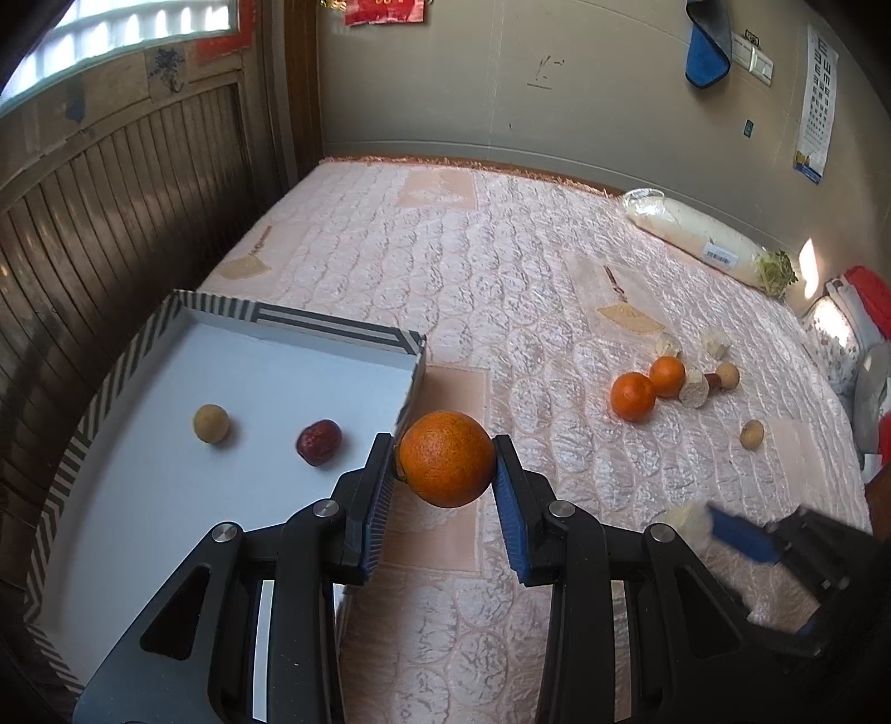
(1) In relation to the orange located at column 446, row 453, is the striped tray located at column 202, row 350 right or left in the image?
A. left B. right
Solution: A
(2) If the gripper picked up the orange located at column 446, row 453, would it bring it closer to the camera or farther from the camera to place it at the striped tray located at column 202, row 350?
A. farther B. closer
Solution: A
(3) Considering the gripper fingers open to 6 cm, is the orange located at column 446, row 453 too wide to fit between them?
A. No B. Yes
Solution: A
